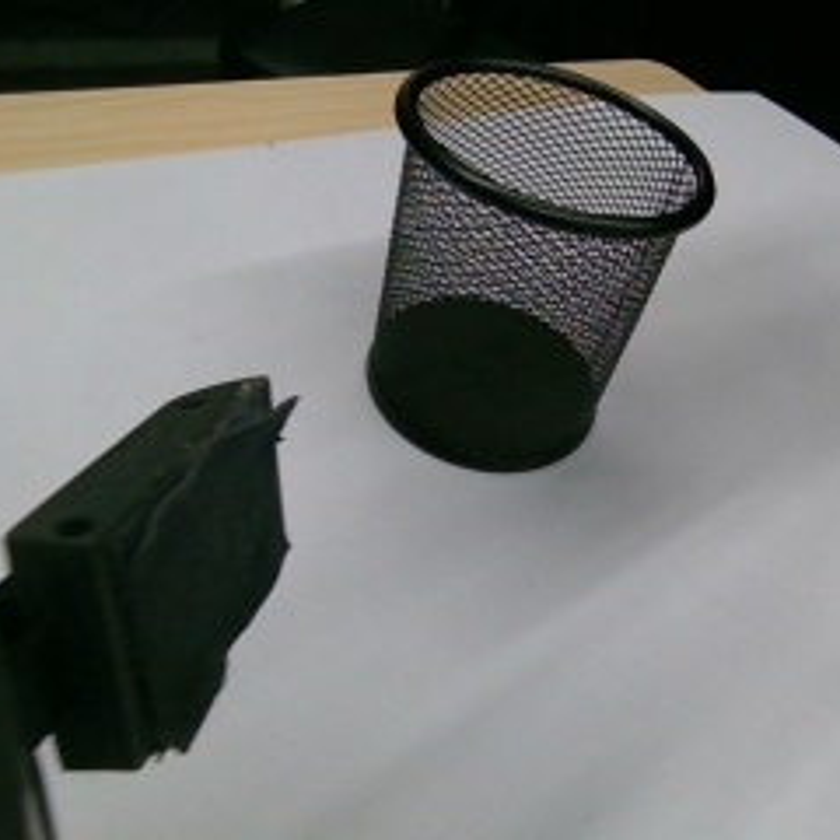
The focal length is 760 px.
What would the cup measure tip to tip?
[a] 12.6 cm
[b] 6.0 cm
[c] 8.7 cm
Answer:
a
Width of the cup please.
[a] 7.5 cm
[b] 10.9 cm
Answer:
a
